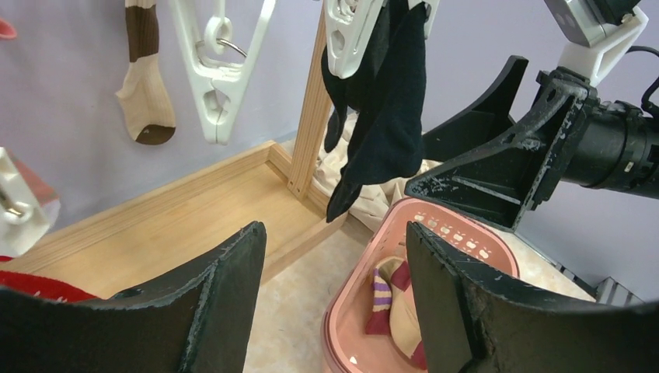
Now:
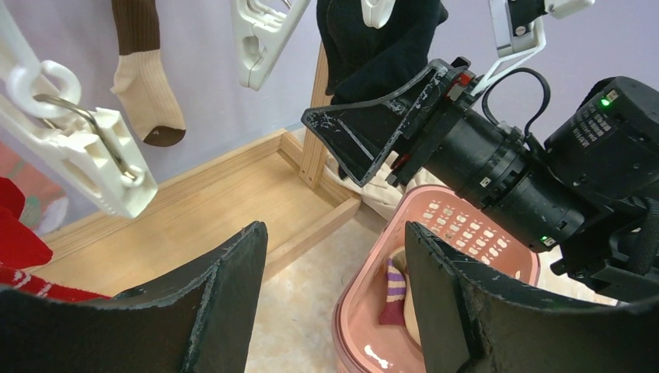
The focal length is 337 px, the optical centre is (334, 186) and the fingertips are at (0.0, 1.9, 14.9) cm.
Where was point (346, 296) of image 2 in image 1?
[334, 305]
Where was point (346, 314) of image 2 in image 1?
[334, 322]
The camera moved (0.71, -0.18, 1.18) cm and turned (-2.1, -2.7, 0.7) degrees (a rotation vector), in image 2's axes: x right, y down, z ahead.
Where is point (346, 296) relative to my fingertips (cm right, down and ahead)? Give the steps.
In image 1: (334, 305)
Lens distortion: small
Corrected for the turn = (334, 305) rotated by (2.1, 2.7, -0.7) degrees = (351, 291)
Shift in x = 351 − 346 = 5 px, too small to triangulate
Depth ≈ 37.2 cm
Right of the camera = (x − centre x) × depth ÷ focal length = (346 − 334) × 37.2 ÷ 337 = 1.3 cm
Down from the camera = (y − centre y) × depth ÷ focal length = (296 − 186) × 37.2 ÷ 337 = 12.1 cm
From the fingertips = (right, down, depth) − fingertips = (1.3, 12.1, 37.2) − (0.0, 1.9, 14.9) = (1.3, 10.2, 22.3) cm
Would the fingertips close on that exact spot? no
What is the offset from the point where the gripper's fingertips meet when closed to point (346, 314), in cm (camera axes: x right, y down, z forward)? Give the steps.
In image 1: (334, 322)
Lens distortion: small
Corrected for the turn = (334, 322) rotated by (2.1, 2.7, -0.7) degrees = (351, 308)
Shift in y = 308 − 314 = -6 px, too small to triangulate
Depth ≈ 35.7 cm
Right of the camera = (x − centre x) × depth ÷ focal length = (346 − 334) × 35.7 ÷ 337 = 1.3 cm
Down from the camera = (y − centre y) × depth ÷ focal length = (314 − 186) × 35.7 ÷ 337 = 13.6 cm
From the fingertips = (right, down, depth) − fingertips = (1.3, 13.6, 35.7) − (0.0, 1.9, 14.9) = (1.3, 11.7, 20.8) cm
Would the fingertips close on that exact spot? no
